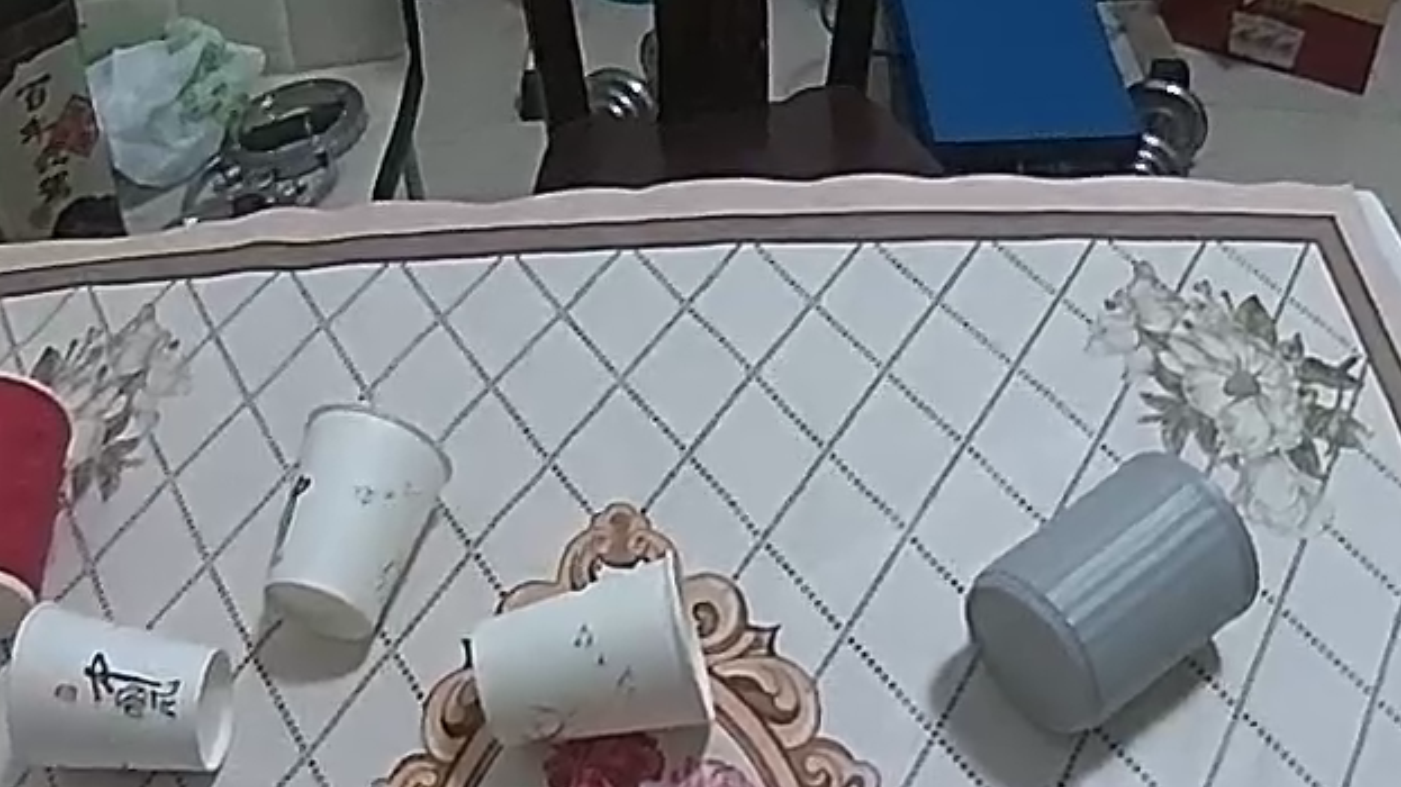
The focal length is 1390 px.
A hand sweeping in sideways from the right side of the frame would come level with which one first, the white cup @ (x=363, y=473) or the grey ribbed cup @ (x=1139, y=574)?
The grey ribbed cup

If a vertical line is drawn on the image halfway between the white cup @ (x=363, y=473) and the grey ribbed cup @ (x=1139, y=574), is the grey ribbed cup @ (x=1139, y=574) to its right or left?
Right

